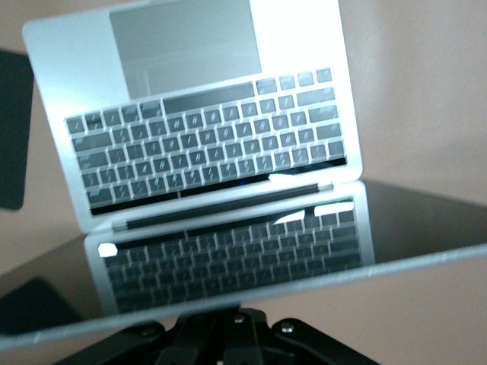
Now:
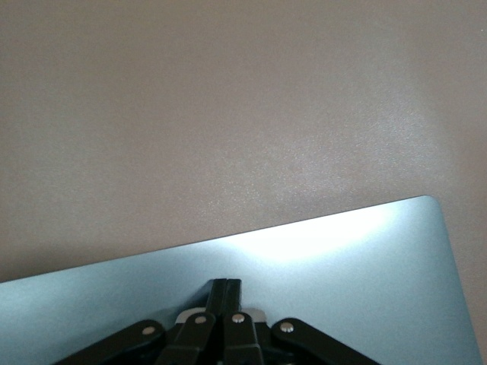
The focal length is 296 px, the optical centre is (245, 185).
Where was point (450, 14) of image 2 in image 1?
out of view
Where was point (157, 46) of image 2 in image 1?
out of view
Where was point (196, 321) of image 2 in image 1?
on the gripper
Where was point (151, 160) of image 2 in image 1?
out of view
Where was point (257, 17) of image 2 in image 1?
out of view
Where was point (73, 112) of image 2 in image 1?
out of view
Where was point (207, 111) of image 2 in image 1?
out of view
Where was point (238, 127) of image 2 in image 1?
out of view
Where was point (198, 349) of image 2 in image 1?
on the gripper
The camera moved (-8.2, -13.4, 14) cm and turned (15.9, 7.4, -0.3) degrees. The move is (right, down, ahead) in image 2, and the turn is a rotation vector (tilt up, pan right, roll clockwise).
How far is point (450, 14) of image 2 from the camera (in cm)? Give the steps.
In image 1: out of view, so can't triangulate
Depth by eye: about 22.3 cm
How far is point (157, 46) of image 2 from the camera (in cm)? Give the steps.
In image 1: out of view, so can't triangulate
Depth by eye: about 18.5 cm
